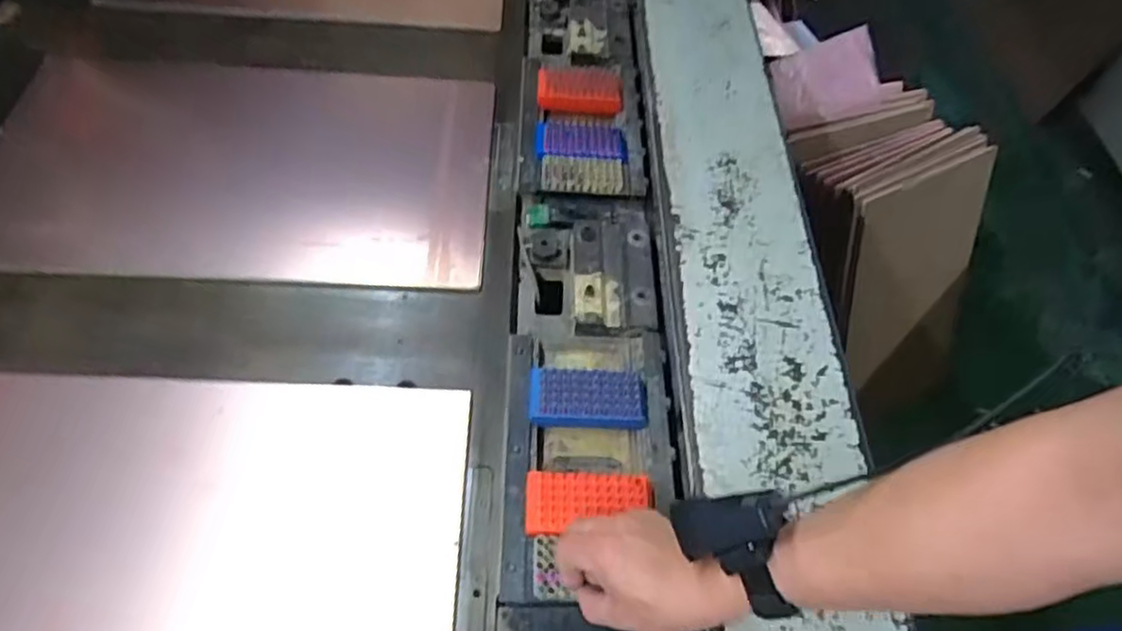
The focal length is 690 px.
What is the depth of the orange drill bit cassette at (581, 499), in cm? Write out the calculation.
Endpoints: (525, 502), (654, 502)
Physical size ≈ 11.7 cm
Apparent size = 654 − 525 = 129 px
Distance from the camera = focal length × physical size ÷ apparent size = 690 × 11.7 ÷ 129 = 62.6 cm
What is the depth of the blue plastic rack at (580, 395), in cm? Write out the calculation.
Endpoints: (528, 398), (646, 402)
Physical size ≈ 11.7 cm
Apparent size = √((646 − 528)² + (402 − 398)²) = 118 px
Distance from the camera = focal length × physical size ÷ apparent size = 690 × 11.7 ÷ 118 = 68.4 cm
